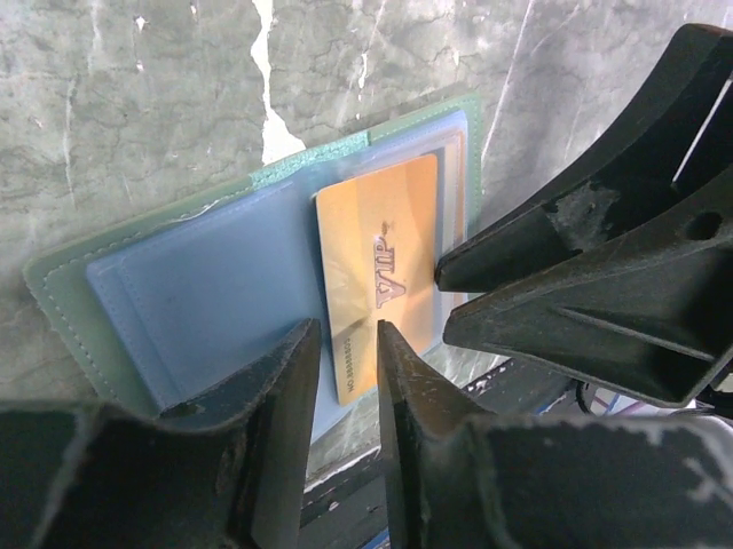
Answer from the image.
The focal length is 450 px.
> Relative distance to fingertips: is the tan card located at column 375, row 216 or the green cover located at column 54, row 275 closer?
tan card
